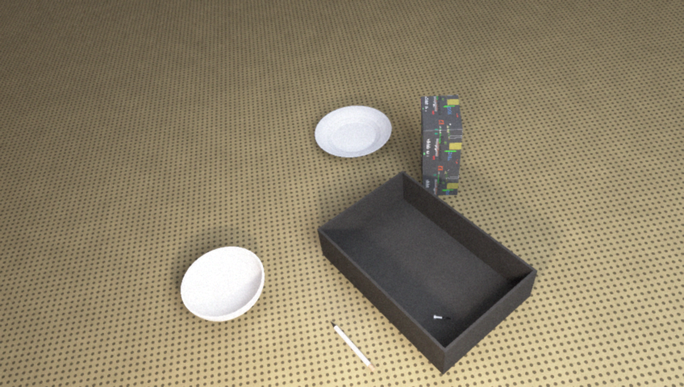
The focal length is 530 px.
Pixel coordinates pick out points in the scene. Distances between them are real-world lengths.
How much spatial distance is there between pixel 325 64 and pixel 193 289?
2.321 ft

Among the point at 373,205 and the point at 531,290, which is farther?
the point at 373,205

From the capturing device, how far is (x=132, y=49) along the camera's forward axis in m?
1.520

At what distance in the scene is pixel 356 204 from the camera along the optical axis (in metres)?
0.938

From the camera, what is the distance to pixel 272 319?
887 millimetres

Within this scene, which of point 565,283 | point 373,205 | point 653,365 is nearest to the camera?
point 653,365

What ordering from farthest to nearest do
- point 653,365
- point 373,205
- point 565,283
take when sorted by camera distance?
1. point 373,205
2. point 565,283
3. point 653,365

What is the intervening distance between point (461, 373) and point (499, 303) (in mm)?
120

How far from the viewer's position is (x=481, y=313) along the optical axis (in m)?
0.851

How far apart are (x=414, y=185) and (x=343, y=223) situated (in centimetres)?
14.9

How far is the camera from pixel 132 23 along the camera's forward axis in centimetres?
162.2

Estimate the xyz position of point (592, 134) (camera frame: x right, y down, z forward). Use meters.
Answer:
(0.518, -0.123, 1.097)

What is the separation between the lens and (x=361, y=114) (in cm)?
119.7

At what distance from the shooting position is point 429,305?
0.870m

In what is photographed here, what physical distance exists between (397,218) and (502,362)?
12.57 inches

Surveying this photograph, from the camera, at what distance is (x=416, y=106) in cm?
121.6

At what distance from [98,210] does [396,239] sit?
622 mm

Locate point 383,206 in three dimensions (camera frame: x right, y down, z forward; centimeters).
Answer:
(7.8, 2.5, 100.0)

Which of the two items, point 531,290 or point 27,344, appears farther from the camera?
point 27,344

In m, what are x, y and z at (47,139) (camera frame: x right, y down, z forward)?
(-0.711, -0.132, 1.282)

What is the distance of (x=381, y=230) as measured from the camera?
3.226 feet

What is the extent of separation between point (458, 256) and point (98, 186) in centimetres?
77.5
